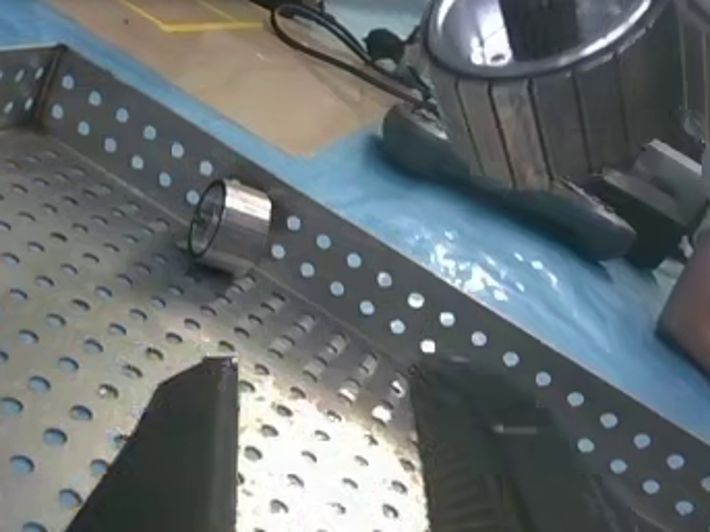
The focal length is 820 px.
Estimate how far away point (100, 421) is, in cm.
21.9
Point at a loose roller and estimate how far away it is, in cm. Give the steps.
Pixel: (232, 222)
Edges: (218, 270), (247, 184)
Apparent size = √((247 - 218)² + (270 - 184)²) = 91 px
Actual size ≈ 3.6 cm
Distance = focal length · actual size / apparent size = 820 · 3.6 / 91 = 32.4 cm
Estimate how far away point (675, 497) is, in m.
0.310
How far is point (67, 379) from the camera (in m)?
0.226
